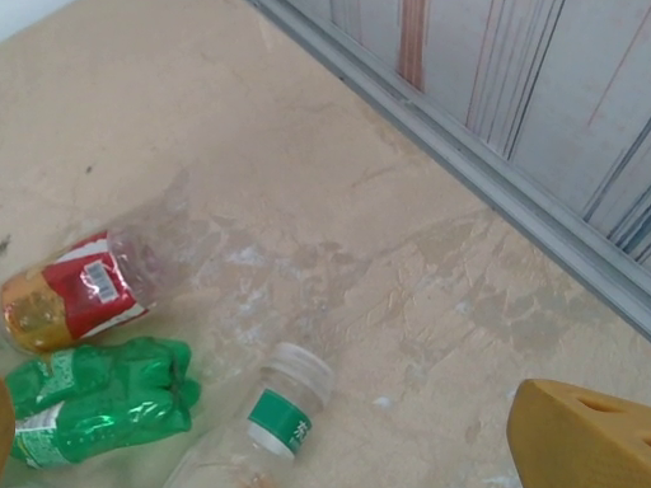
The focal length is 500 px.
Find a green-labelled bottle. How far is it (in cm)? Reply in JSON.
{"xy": [88, 402], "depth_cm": 27.7}
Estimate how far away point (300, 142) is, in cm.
39.7
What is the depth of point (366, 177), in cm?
36.8
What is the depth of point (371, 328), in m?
0.311
